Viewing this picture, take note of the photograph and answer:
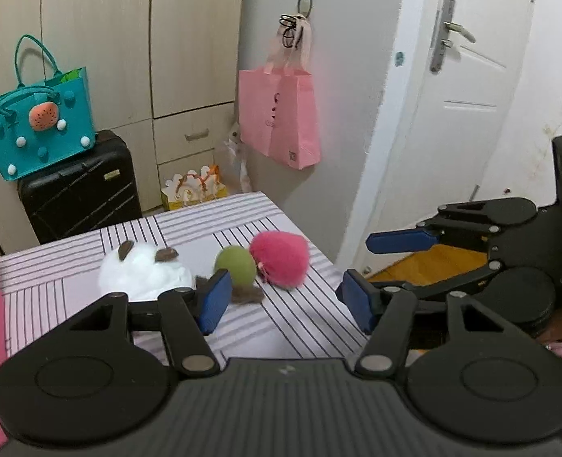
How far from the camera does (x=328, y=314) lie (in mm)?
269

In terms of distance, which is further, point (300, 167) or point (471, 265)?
point (471, 265)

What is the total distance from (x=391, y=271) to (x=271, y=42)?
3.174 feet

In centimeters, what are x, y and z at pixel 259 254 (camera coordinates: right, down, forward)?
(-2.0, 2.4, 27.8)

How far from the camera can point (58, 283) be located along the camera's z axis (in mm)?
244

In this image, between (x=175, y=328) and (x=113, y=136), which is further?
(x=113, y=136)

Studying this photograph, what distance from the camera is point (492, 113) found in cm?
93.0

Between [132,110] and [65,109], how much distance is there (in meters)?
0.312

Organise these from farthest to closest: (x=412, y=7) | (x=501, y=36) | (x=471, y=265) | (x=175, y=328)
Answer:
1. (x=471, y=265)
2. (x=501, y=36)
3. (x=412, y=7)
4. (x=175, y=328)

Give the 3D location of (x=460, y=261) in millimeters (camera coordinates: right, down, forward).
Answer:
(855, 171, 1271)

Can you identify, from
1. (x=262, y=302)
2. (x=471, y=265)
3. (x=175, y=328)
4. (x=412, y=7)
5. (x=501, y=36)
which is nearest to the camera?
(x=175, y=328)

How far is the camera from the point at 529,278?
118mm

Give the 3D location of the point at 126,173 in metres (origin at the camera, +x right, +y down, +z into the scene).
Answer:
(-0.422, -0.142, 0.742)

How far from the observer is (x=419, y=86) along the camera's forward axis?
63.5cm

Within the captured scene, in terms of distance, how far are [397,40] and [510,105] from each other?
0.927 metres

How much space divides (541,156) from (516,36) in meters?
0.547

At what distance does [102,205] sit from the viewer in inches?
28.65

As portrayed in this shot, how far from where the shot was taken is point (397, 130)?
0.694m

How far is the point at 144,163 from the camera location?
988 millimetres

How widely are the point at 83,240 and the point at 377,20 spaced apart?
0.677 meters

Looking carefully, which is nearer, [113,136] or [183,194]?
[113,136]

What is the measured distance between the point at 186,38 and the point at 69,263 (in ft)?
2.788

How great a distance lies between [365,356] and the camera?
0.063m
